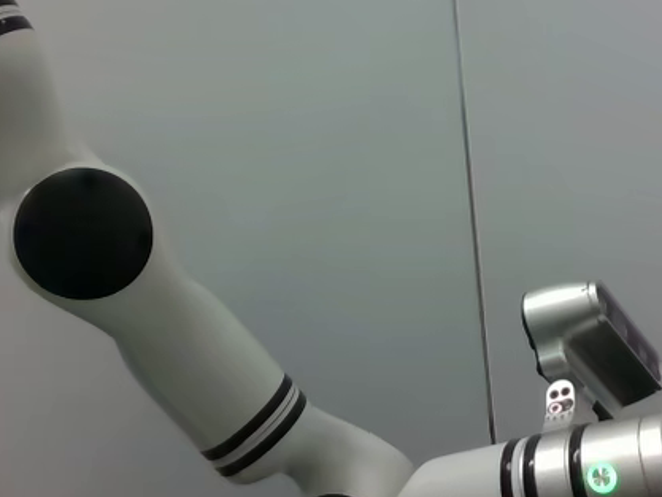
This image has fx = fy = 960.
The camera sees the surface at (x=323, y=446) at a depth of 22.5 in.
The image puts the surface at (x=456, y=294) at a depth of 31.4 in.
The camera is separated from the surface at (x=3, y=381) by 31.9 in.
